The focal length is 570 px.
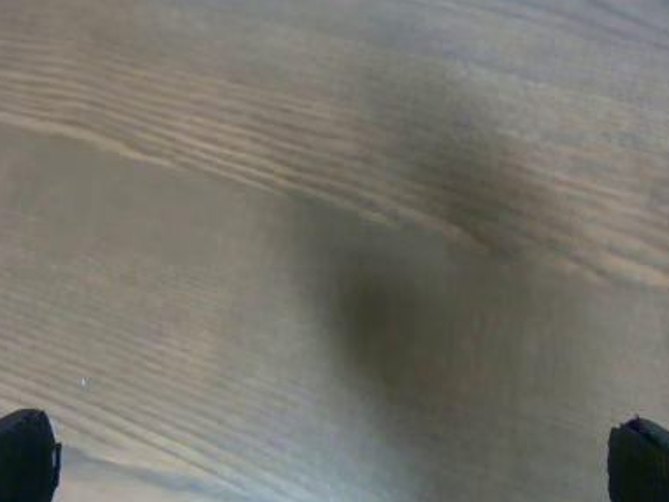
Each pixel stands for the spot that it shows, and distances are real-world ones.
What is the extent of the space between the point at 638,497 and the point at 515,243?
29.2 cm

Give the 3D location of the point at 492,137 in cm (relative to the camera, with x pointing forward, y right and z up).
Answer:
(39.9, 11.1, 7.9)

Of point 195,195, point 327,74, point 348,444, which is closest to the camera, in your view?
point 348,444

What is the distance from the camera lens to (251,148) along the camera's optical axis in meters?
0.405

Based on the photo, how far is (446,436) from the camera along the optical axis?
0.323 m

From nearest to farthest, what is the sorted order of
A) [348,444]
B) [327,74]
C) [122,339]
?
1. [348,444]
2. [122,339]
3. [327,74]

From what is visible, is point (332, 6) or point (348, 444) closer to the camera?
point (348, 444)

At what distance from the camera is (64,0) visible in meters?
0.471

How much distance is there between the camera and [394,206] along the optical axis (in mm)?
382

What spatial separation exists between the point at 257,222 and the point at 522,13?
26.6 cm

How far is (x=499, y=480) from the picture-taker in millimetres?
314

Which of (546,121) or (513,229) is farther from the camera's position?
(546,121)

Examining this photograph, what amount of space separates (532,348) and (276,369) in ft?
0.504

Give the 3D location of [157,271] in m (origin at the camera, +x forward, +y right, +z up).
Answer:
(0.371, -0.115, -0.013)

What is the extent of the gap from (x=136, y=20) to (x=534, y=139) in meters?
0.326

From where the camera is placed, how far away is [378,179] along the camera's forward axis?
0.390 meters

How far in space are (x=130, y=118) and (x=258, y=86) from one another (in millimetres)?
98

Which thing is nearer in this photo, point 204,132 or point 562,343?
point 562,343

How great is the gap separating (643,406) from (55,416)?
1.125 ft

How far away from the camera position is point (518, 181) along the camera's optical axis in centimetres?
38.5

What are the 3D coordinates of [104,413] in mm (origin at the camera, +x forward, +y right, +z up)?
(337, -136, -96)

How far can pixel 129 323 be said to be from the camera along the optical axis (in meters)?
0.358

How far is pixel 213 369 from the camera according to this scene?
344 millimetres
